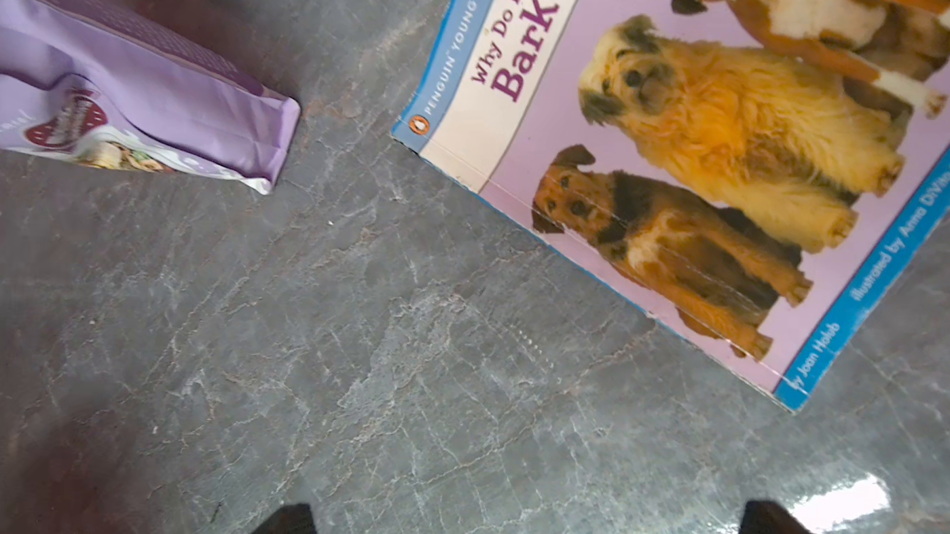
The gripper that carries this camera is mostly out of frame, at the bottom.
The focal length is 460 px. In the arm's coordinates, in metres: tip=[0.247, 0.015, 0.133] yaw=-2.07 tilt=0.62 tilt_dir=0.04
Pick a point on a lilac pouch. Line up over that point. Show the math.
Lilac pouch: at (18, 65)
Spot straight below the gripper: (616, 405)
Offset right in the picture ≈ -0.210 m
Offset up in the picture ≈ 0.128 m
Picture right, in the arm's axes = (cos(yaw), sin(yaw)) = (cos(-2.07), sin(-2.07)) = (-0.479, -0.878)
Picture up, in the arm's axes = (-sin(yaw), cos(yaw)) = (0.878, -0.479)
Move = offset right × picture right + offset up × picture up = -0.210 × (-0.479, -0.878) + 0.128 × (0.878, -0.479) = (0.213, 0.123) m
Goal = tip + move = (0.247, 0.015) + (0.213, 0.123) = (0.460, 0.138) m
Distance to move = √(0.213² + 0.123²) = 0.246 m
Lined up to begin with (within 0.02 m)? 0.246 ≥ 0.02, so no
